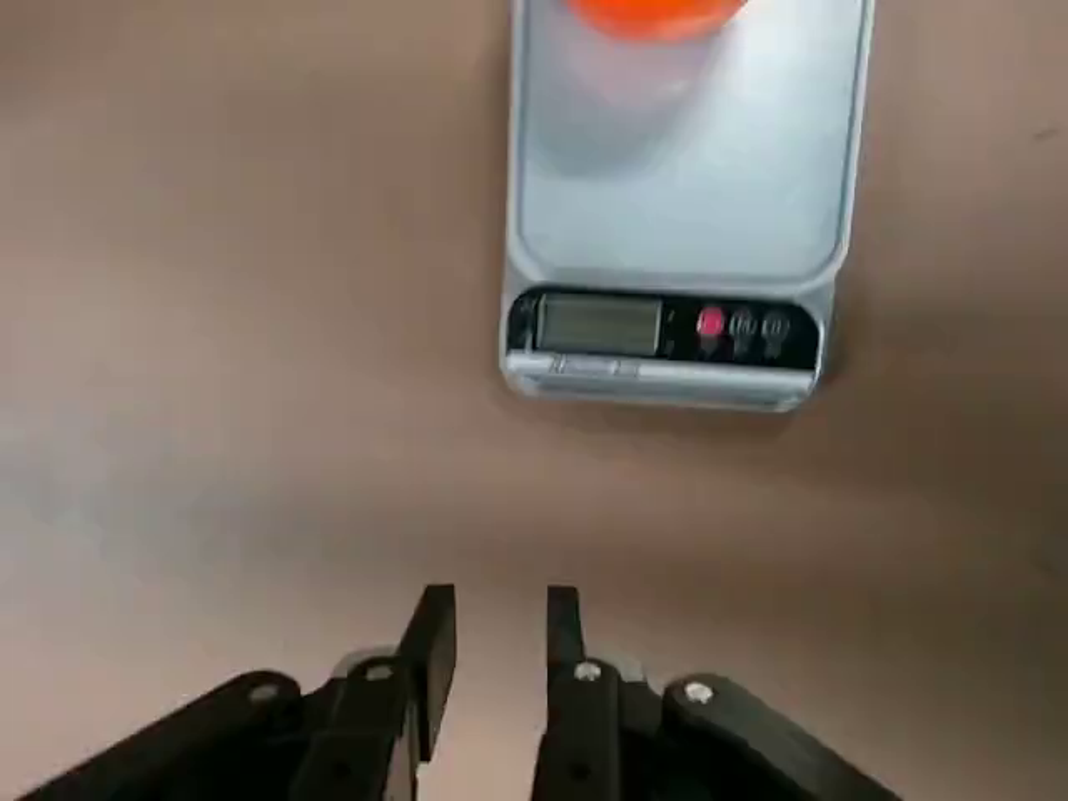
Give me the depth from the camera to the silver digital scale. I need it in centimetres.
27.1 centimeters.
